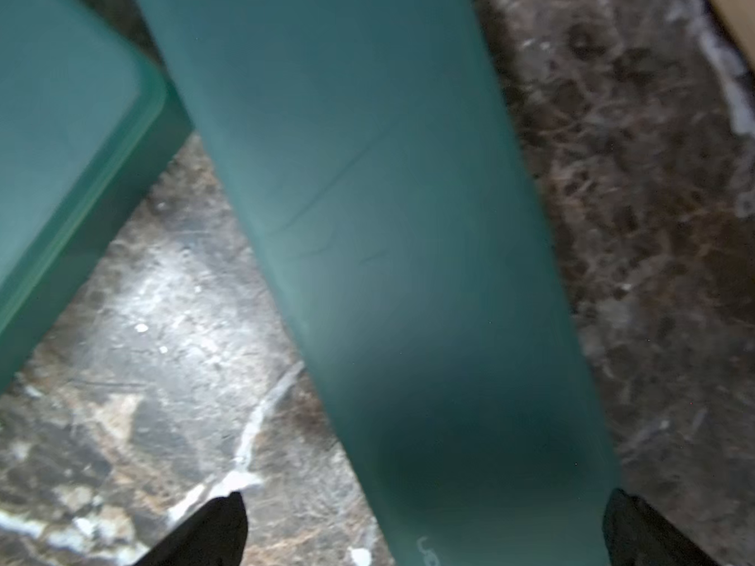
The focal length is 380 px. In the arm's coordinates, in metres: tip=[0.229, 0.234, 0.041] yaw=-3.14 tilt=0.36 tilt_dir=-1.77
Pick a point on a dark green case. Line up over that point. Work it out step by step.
Dark green case: pixel (326, 56)
Where the gripper would land: (421, 497)
Offset right in the image ≈ -0.023 m
Offset up in the image ≈ 0.103 m
Image right, in the arm's axes = (cos(yaw), sin(yaw)) = (cos(-3.14), sin(-3.14)) = (-1.000, -0.002)
Image up, in the arm's axes = (-sin(yaw), cos(yaw)) = (0.002, -1.000)
Move = offset right × image right + offset up × image up = -0.023 × (-1.000, -0.002) + 0.103 × (0.002, -1.000) = (0.023, -0.103) m
Target = tip + move = (0.229, 0.234) + (0.023, -0.103) = (0.252, 0.131) m
Length of the move = √(0.023² + (-0.103)²) = 0.106 m
Lined up before moving (within 0.02 m)? 0.106 ≥ 0.02, so no
